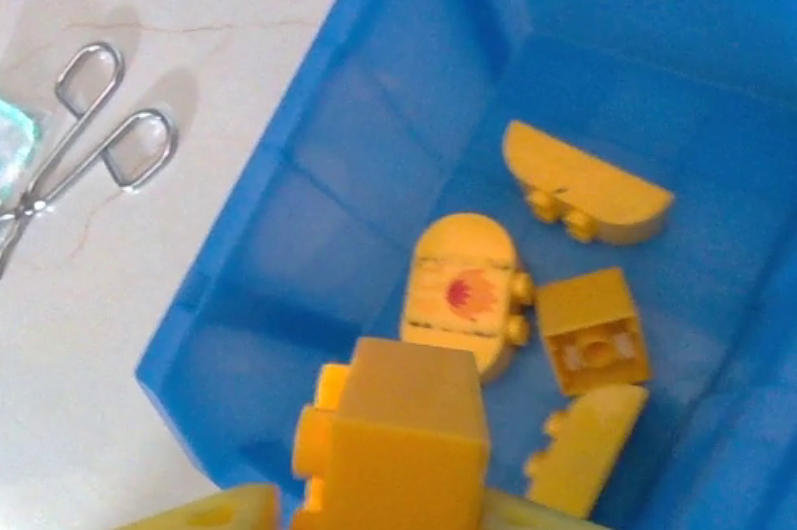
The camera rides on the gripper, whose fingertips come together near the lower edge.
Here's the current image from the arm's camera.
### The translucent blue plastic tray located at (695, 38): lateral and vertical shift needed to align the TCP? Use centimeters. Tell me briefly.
Shift 11.6 centimeters to the right and 5.0 centimeters up.

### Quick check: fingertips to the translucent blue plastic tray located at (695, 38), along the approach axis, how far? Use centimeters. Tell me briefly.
17.3 centimeters in the pointing direction.

